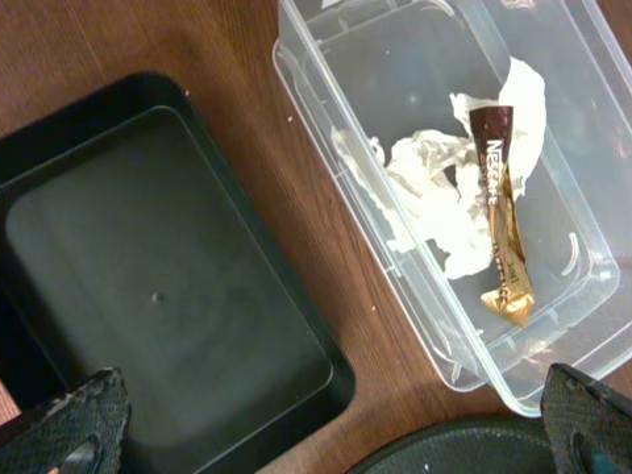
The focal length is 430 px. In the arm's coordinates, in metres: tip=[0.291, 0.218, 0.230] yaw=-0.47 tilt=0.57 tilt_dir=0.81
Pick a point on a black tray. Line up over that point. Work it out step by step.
Black tray: pixel (99, 254)
Going straight down, the gripper lands at: (282, 308)
Error right in the picture ≈ -0.133 m
Error up in the picture ≈ 0.039 m
Picture right, in the arm's axes = (cos(yaw), sin(yaw)) = (cos(-0.47), sin(-0.47)) = (0.892, -0.453)
Picture up, in the arm's axes = (-sin(yaw), cos(yaw)) = (0.453, 0.892)
Move = error right × picture right + error up × picture up = -0.133 × (0.892, -0.453) + 0.039 × (0.453, 0.892) = (-0.101, 0.095) m
New position = tip + move = (0.291, 0.218) + (-0.101, 0.095) = (0.190, 0.313) m
Length of the move = √((-0.101)² + 0.095²) = 0.139 m
Lined up before moving (within 0.02 m)? 0.139 ≥ 0.02, so no
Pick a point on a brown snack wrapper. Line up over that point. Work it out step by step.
Brown snack wrapper: pixel (510, 300)
Going straight down, the gripper lands at: (282, 308)
Error right in the picture ≈ 0.178 m
Error up in the picture ≈ 0.006 m
Picture right, in the arm's axes = (cos(yaw), sin(yaw)) = (cos(-0.47), sin(-0.47)) = (0.892, -0.453)
Picture up, in the arm's axes = (-sin(yaw), cos(yaw)) = (0.453, 0.892)
Move = error right × picture right + error up × picture up = 0.178 × (0.892, -0.453) + 0.006 × (0.453, 0.892) = (0.161, -0.075) m
New position = tip + move = (0.291, 0.218) + (0.161, -0.075) = (0.452, 0.143) m
Length of the move = √(0.161² + (-0.075)²) = 0.178 m
Lined up before moving (within 0.02 m)? 0.178 ≥ 0.02, so no
